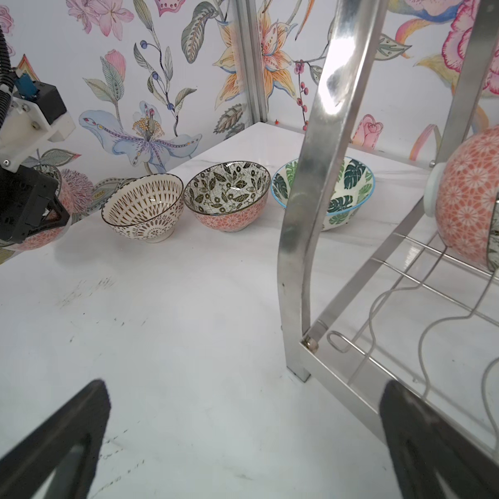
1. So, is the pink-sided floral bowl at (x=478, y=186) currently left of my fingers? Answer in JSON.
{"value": false}
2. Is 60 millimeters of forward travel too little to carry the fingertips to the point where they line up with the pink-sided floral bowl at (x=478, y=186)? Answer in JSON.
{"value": true}
